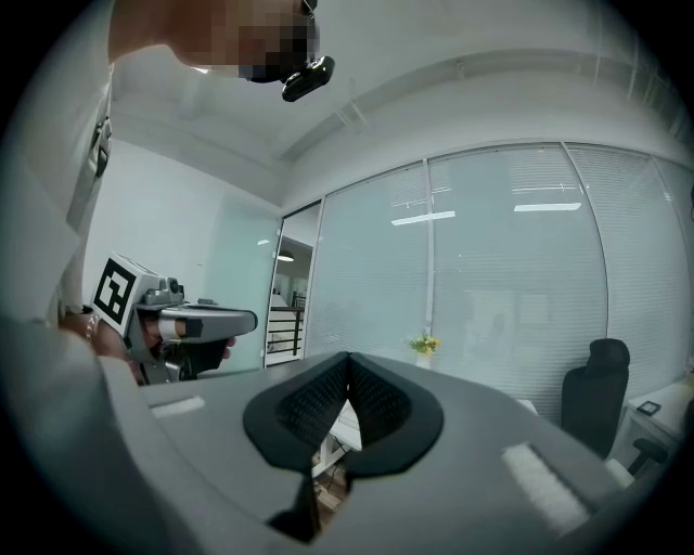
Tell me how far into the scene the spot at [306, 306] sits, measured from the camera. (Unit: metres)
1.610 m
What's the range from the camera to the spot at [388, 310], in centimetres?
108.0 cm
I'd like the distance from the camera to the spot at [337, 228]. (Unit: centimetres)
156.0 cm
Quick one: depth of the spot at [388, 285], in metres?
1.122 m
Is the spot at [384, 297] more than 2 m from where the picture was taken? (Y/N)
N
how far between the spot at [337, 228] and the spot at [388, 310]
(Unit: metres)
0.920 m
